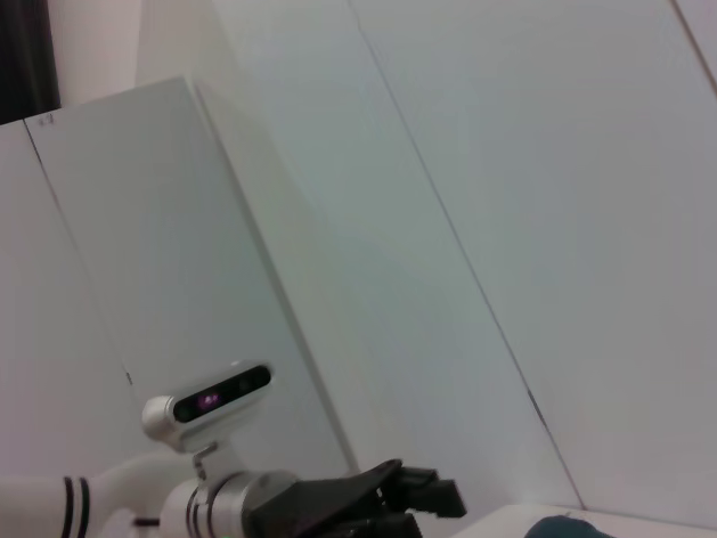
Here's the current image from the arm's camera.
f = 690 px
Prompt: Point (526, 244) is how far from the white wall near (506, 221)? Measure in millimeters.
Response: 33 millimeters

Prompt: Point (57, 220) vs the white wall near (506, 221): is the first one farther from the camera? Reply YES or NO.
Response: YES

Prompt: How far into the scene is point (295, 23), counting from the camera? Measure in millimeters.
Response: 1017 millimeters

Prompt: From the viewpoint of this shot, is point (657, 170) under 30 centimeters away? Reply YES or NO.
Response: NO

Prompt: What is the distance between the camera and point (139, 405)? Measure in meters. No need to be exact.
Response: 1.56 meters

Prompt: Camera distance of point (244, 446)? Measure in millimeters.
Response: 1572 millimeters

